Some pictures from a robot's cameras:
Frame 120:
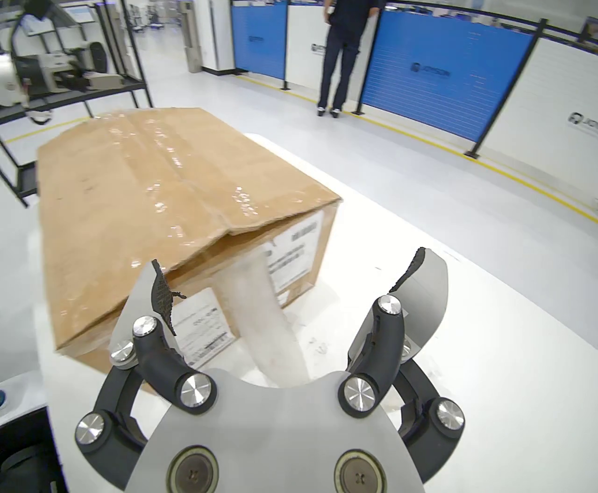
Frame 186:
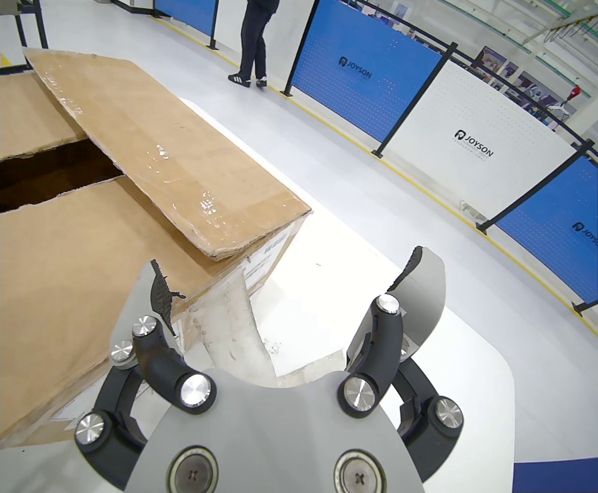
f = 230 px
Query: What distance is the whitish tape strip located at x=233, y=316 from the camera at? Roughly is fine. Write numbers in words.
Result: sixteen centimetres
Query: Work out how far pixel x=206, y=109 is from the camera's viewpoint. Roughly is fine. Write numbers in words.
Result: one hundred eighty-three centimetres
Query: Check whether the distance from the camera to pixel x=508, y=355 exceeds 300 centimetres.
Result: nope
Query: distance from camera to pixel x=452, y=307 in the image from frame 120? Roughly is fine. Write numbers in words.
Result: thirty-one centimetres
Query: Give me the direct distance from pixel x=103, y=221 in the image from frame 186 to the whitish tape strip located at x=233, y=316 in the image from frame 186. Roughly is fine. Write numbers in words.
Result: ten centimetres
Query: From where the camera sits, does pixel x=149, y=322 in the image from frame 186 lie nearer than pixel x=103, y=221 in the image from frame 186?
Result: yep
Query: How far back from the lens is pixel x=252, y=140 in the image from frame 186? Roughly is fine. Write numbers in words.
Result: one hundred seventy-seven centimetres
